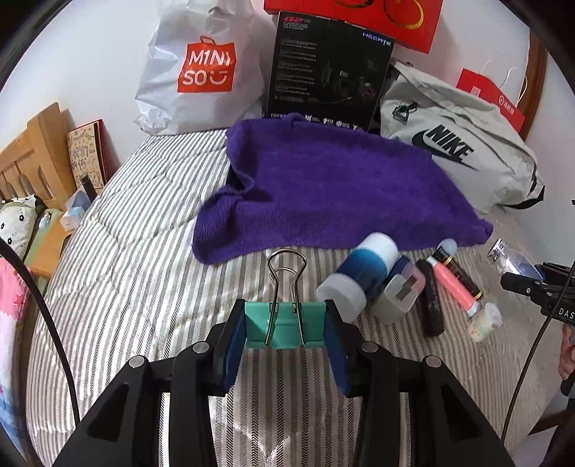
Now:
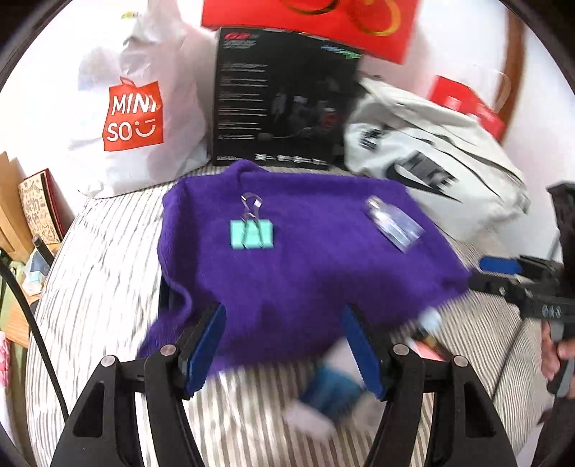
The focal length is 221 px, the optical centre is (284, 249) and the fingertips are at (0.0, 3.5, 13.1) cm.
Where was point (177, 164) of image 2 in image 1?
[238, 113]
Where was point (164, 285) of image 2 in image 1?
[231, 171]
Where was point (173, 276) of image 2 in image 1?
[241, 167]
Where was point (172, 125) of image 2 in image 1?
[240, 78]
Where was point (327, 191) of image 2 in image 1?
[363, 145]
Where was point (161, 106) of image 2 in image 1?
[234, 62]
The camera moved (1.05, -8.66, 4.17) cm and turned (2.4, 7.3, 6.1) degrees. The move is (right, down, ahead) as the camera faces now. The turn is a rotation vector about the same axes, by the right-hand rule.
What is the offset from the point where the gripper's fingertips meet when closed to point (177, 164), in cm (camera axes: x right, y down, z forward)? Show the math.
Same point in image 1: (238, 113)
Lens distortion: too large to triangulate
Depth: about 27.8 cm
Right of the camera: about -15.6 cm
Down from the camera: about -12.3 cm
Offset = (right, down, depth) - fingertips = (-15.6, -12.3, 27.8) - (0.0, 3.5, 13.1) = (-15.6, -15.8, 14.7) cm
Between the fingers? no
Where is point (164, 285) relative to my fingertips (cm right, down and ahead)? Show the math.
Same point in image 1: (231, 171)
Lens distortion: too large to triangulate
Depth: about 15.2 cm
Right of the camera: about -9.4 cm
Down from the camera: about 2.8 cm
Offset = (right, down, depth) - fingertips = (-9.4, 2.8, 15.2) - (0.0, 3.5, 13.1) = (-9.4, -0.7, 2.1) cm
Between the fingers? no
